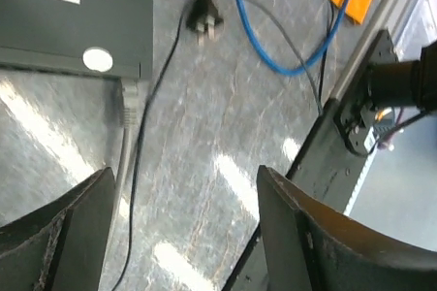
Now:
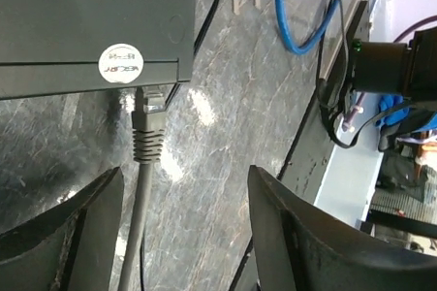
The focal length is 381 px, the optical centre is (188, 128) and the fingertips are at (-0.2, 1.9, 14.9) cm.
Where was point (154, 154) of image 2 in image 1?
[132, 123]
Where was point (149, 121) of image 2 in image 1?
[125, 101]
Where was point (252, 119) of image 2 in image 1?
[241, 124]
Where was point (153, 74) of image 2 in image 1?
[122, 70]
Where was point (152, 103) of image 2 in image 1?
[127, 90]
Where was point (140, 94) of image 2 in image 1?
[118, 87]
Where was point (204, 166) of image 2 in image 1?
[193, 153]
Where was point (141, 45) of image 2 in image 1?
[111, 51]
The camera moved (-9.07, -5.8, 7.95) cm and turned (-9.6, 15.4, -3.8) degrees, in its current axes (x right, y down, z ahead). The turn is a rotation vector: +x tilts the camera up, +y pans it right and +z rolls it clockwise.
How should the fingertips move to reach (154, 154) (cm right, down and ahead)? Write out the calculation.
Match in image 1: (132, 123)
Lens distortion: small
With the camera's turn undone = (132, 123) rotated by (9.6, -15.4, 3.8) degrees = (21, 47)
Parallax in x = 21 - 154 = -133 px
Pixels from centre = 21 - 188 = -167 px
Depth = (focal length * move right - pixels from centre * move ahead) / parallax = (381 * (-9.07) - (-167) * 7.95) / (-133) = (-3455.67 - (-1327.65)) / (-133) = -2128.02 / (-133) = 16.0 cm
Right of the camera = (x - centre x) * depth / focal length = (154 - 188) * 16.0 / 381 = -1.4 cm
Down from the camera = (y - centre y) * depth / focal length = (154 - 128) * 16.0 / 381 = 1.1 cm
From the fingertips = (right, down, depth) - fingertips = (-1.4, 1.1, 16.0) - (-0.2, 1.9, 14.9) = (-1.2, -0.8, 1.1) cm
Between the fingers? maybe
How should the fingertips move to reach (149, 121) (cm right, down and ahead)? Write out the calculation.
Match in image 1: (125, 101)
Lens distortion: small
With the camera's turn undone = (125, 101) rotated by (9.6, -15.4, 3.8) degrees = (13, 21)
Parallax in x = 13 - 149 = -136 px
Pixels from centre = 13 - 188 = -175 px
Depth = (focal length * move right - pixels from centre * move ahead) / parallax = (381 * (-9.07) - (-175) * 7.95) / (-136) = (-3455.67 - (-1391.25)) / (-136) = -2064.42 / (-136) = 15.2 cm
Right of the camera = (x - centre x) * depth / focal length = (149 - 188) * 15.2 / 381 = -1.6 cm
Down from the camera = (y - centre y) * depth / focal length = (121 - 128) * 15.2 / 381 = -0.3 cm
From the fingertips = (right, down, depth) - fingertips = (-1.6, -0.3, 15.2) - (-0.2, 1.9, 14.9) = (-1.4, -2.2, 0.3) cm
Between the fingers? no
